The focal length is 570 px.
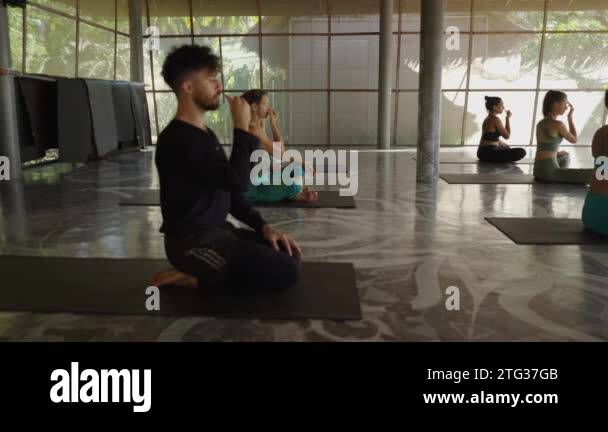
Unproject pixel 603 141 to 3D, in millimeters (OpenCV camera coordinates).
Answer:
(2650, -659, 5086)

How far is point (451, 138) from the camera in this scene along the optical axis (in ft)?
53.4

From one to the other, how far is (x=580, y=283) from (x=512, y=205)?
297 cm

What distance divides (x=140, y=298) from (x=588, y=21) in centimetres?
1568

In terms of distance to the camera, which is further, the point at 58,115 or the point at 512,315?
the point at 58,115

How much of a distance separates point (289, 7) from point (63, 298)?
13.7 m

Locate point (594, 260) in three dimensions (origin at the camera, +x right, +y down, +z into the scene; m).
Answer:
(2.28, 0.35, 4.51)

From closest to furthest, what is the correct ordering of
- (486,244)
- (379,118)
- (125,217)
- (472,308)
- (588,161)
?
(472,308)
(486,244)
(125,217)
(588,161)
(379,118)

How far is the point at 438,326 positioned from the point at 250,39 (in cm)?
1393

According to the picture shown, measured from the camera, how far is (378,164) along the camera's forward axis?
11.4 metres

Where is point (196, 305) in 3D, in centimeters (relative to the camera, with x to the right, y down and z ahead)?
(-64, 54, 344)

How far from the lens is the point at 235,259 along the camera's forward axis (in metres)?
3.46

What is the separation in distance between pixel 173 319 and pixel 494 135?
373 inches

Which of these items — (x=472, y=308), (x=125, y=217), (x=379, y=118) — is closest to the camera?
(x=472, y=308)

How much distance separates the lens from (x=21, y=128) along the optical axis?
917 cm

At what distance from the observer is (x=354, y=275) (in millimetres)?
4105

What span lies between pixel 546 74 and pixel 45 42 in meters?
12.5

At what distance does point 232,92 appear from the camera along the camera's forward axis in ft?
52.9

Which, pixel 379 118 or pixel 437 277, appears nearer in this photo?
pixel 437 277

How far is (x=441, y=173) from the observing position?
9.80m

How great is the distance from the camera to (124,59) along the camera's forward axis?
47.6 ft

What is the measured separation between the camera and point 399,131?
639 inches

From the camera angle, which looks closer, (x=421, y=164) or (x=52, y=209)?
(x=52, y=209)
